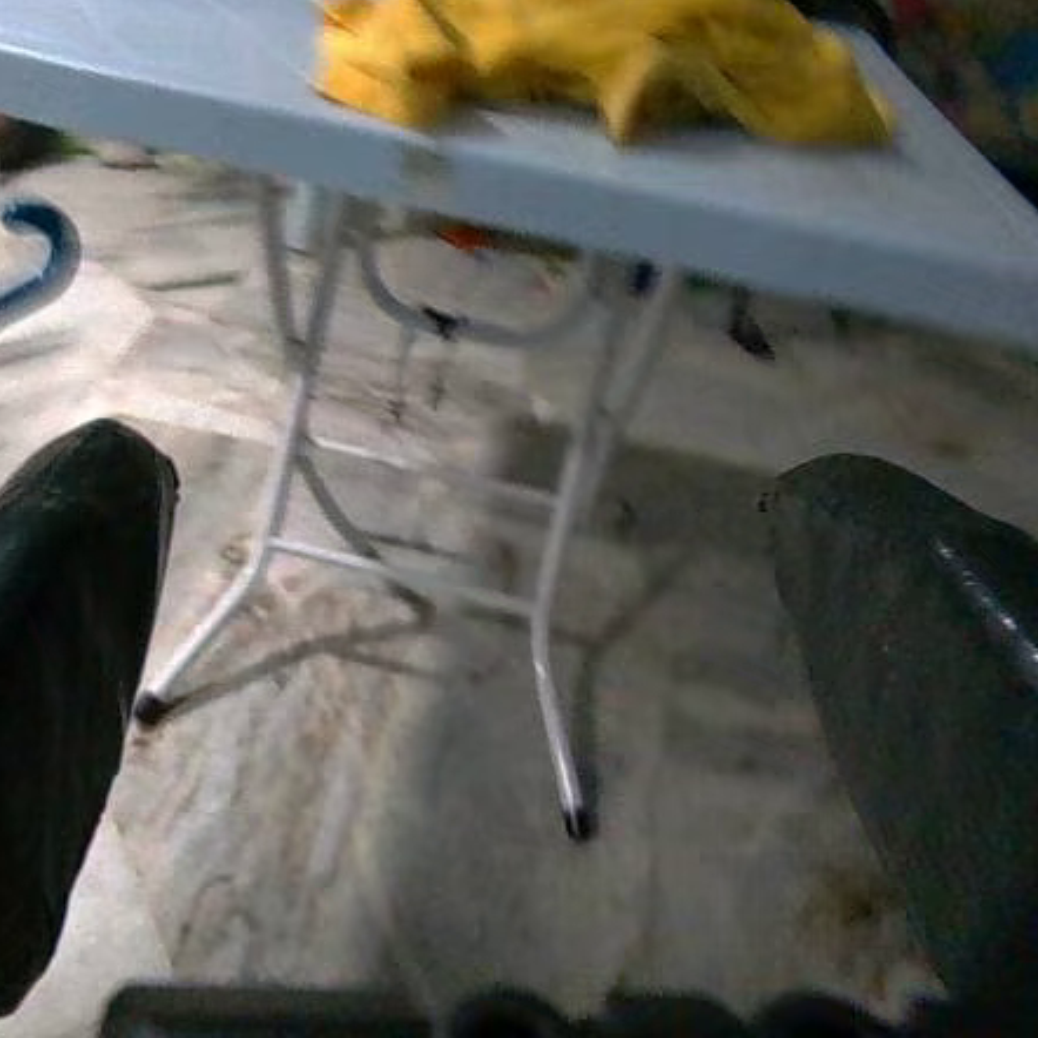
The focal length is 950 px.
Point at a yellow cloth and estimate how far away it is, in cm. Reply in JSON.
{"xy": [637, 34], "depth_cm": 58.8}
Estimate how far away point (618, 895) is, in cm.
96.3
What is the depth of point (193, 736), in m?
1.067
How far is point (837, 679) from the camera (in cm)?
8.9
